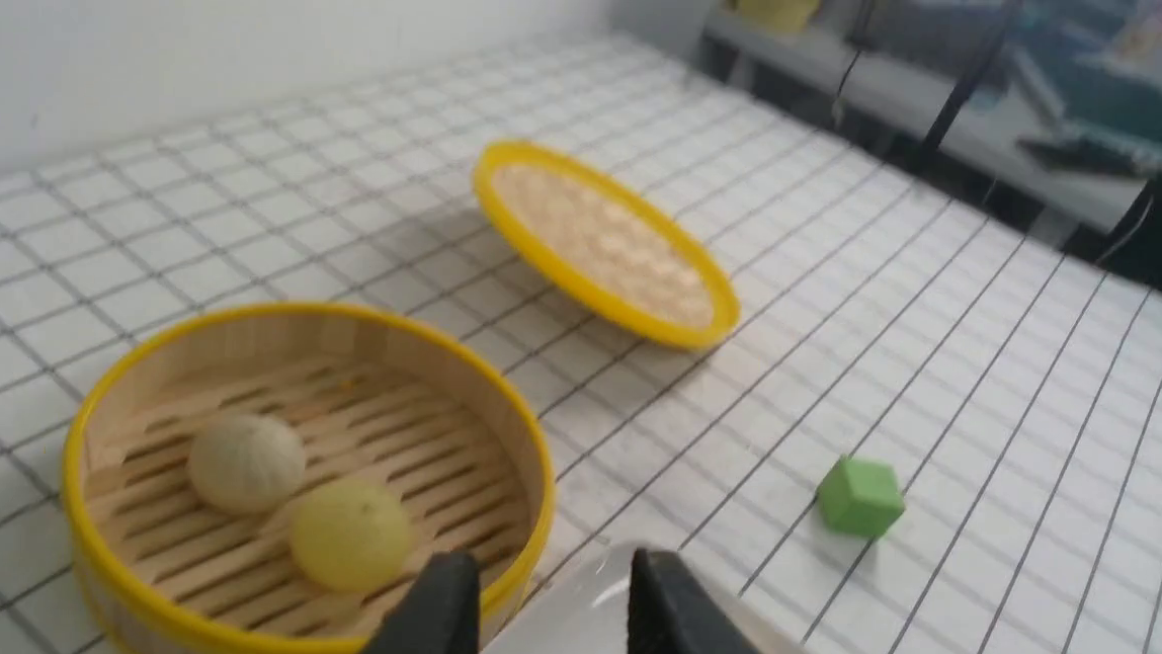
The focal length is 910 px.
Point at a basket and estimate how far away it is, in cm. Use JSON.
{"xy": [409, 416], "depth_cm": 50.8}
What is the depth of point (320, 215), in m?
0.672
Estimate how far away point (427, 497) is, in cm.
47.2
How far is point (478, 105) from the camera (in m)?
0.846
